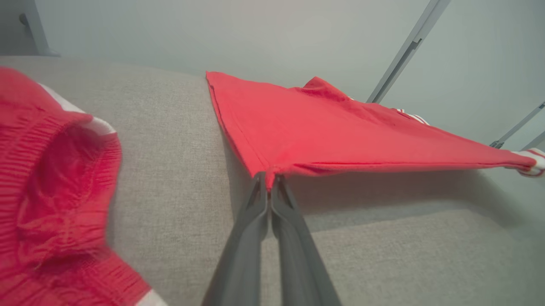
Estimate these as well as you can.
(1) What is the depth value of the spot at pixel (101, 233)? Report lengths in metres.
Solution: 0.099 m
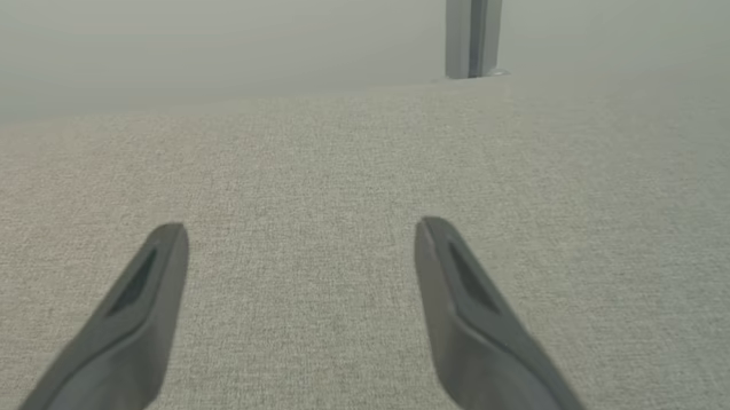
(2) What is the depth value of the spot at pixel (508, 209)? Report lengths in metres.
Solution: 0.318 m
